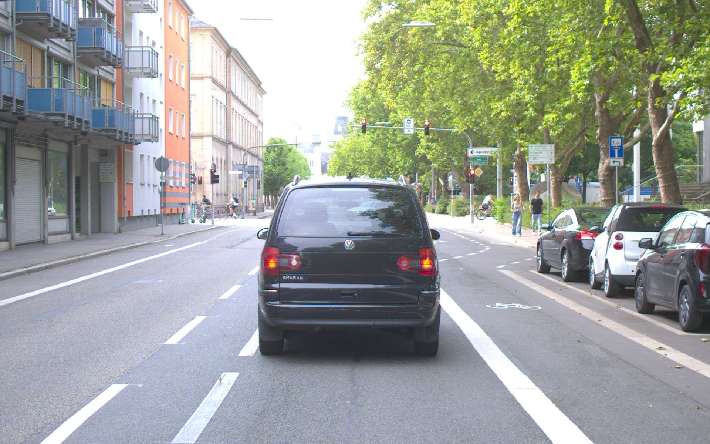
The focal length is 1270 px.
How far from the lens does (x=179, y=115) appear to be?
214 ft

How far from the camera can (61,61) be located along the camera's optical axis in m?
40.2

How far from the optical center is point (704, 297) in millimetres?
14972

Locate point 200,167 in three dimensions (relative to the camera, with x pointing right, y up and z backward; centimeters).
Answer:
(-881, 286, -7357)

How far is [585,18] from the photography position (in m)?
41.8

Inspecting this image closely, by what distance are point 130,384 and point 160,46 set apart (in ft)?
164

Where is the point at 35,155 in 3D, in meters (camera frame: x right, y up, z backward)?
(-9.25, 1.80, -36.94)

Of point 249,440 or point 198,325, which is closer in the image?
point 249,440

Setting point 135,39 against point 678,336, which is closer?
point 678,336

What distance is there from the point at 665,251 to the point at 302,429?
9.90 meters

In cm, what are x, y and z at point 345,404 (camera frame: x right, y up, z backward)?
(-6, -141, -963)

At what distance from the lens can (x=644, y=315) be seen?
17.6 m

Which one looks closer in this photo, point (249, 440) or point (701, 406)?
point (249, 440)

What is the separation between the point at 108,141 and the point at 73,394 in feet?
126

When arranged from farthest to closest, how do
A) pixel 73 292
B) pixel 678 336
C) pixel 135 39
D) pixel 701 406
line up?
pixel 135 39 > pixel 73 292 > pixel 678 336 > pixel 701 406

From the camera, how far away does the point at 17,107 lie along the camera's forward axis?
1186 inches

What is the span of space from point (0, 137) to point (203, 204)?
1615 inches

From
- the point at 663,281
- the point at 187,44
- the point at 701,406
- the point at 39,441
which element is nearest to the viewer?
the point at 39,441

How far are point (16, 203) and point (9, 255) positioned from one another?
4025mm

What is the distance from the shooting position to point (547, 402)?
975cm

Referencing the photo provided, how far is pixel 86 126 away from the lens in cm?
3692

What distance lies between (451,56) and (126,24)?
23.3m

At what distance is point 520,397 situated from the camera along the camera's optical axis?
9.87 m
